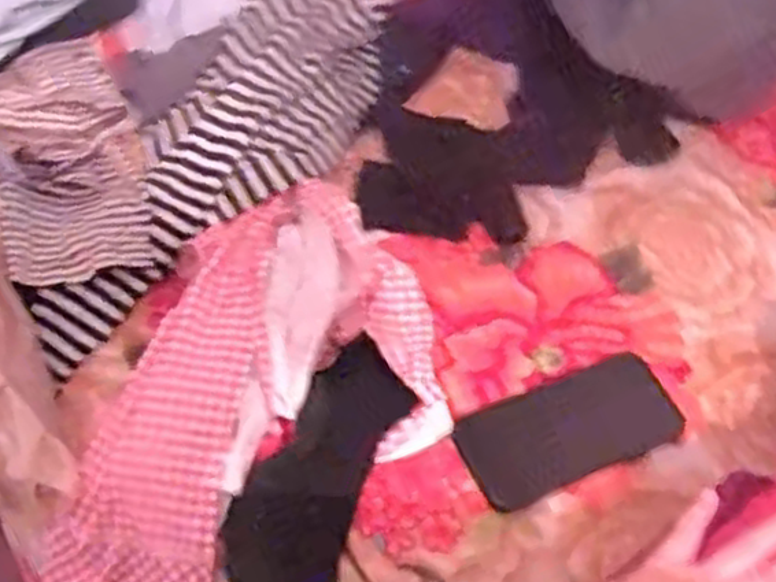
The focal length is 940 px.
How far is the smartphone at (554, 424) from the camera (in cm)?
69.0
